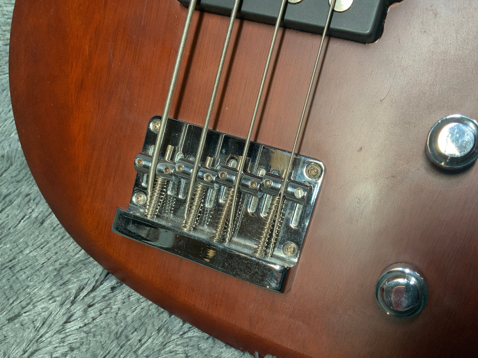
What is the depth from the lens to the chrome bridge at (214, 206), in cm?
19.5
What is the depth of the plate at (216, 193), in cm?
19.5
